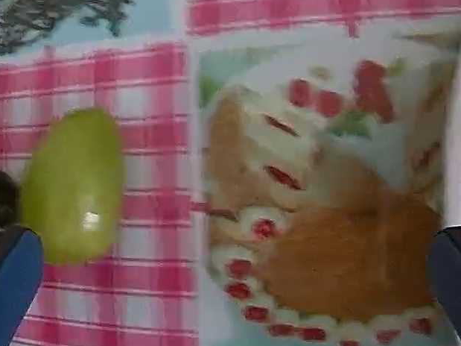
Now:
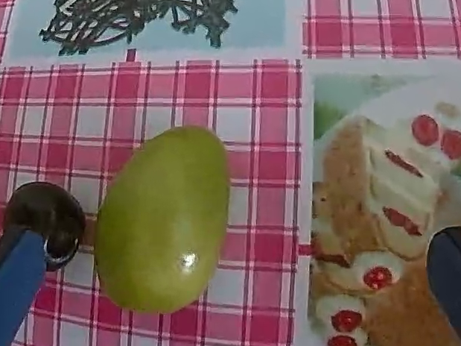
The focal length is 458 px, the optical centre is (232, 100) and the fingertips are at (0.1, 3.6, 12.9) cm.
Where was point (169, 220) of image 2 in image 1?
[75, 188]
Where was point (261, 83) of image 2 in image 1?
[152, 64]
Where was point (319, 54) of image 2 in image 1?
[201, 33]
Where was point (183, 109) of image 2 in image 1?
[92, 93]
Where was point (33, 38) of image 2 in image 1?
out of view
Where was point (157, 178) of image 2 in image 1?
[64, 154]
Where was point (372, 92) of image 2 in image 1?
[250, 63]
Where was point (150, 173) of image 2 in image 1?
[59, 150]
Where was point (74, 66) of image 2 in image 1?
[6, 65]
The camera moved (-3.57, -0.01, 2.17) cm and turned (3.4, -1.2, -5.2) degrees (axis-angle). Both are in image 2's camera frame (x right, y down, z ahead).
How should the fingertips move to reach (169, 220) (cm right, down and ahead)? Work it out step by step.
Match in image 1: (75, 188)
Lens distortion: too large to triangulate
Depth ≈ 11.6 cm
Right of the camera = (x − centre x) × depth / focal length = (169 − 232) × 11.6 / 458 = -1.6 cm
Down from the camera = (y − centre y) × depth / focal length = (220 − 100) × 11.6 / 458 = 3.0 cm
From the fingertips = (right, down, depth) − fingertips = (-1.6, 3.0, 11.6) − (0.1, 3.6, 12.9) = (-1.7, -0.6, -1.3) cm
If I closed now, would that point be between the fingertips? yes
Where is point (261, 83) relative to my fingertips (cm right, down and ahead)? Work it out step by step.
Match in image 1: (152, 64)
Lens distortion: small
With the camera's turn undone = (152, 64) rotated by (-3.4, 1.2, 5.2) degrees = (164, 85)
Shift in x = 164 − 261 = -97 px
Pixels from centre = 164 − 232 = -68 px
Depth = (focal length × move right − pixels from centre × move ahead) / shift = (458 × (-3.57) − (-68) × 2.17) / (-97) = (-1635.06 − (-147.56)) / (-97) = -1487.5 / (-97) = 15.3 cm
Right of the camera = (x − centre x) × depth / focal length = (261 − 232) × 15.3 / 458 = 1.0 cm
Down from the camera = (y − centre y) × depth / focal length = (83 − 100) × 15.3 / 458 = -0.6 cm
From the fingertips = (right, down, depth) − fingertips = (1.0, -0.6, 15.3) − (0.1, 3.6, 12.9) = (0.9, -4.2, 2.4) cm
If I closed now, would that point be between the fingertips? no
